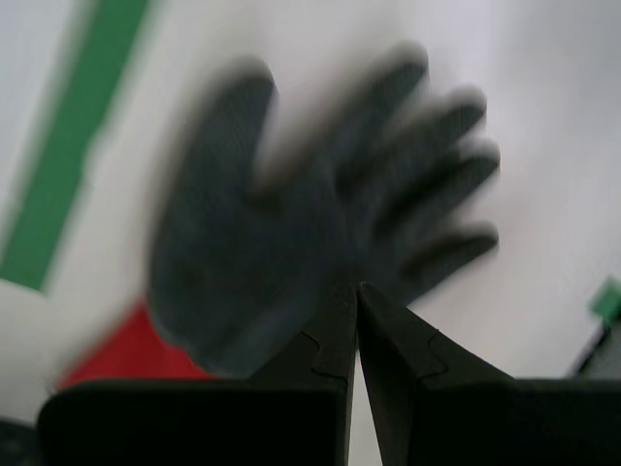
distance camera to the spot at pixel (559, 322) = 24.1 cm
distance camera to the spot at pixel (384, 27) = 17.1 cm
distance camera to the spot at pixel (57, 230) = 17.8 cm
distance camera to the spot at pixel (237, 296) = 18.3 cm
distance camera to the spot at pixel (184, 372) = 19.6 cm
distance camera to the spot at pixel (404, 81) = 16.1 cm
